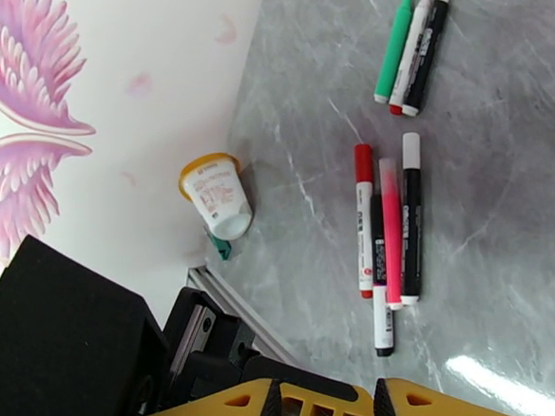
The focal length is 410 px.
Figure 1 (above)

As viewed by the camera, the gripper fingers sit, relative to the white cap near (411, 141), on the left.
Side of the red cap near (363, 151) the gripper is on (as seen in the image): left
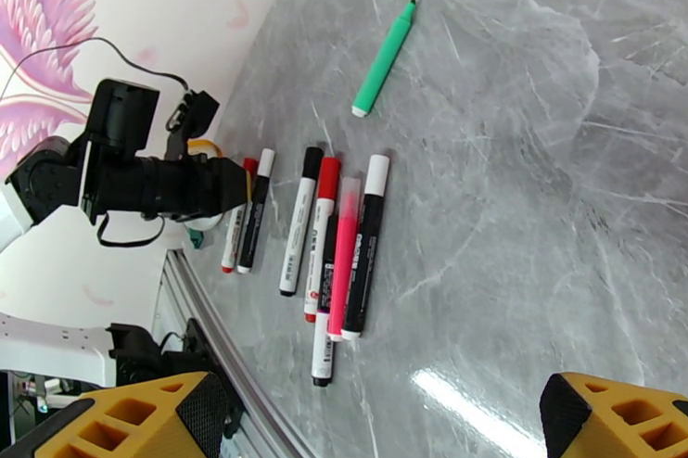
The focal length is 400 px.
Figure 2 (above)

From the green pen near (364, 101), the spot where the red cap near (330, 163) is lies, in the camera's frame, 31 mm left, 53 mm down and 13 mm forward.
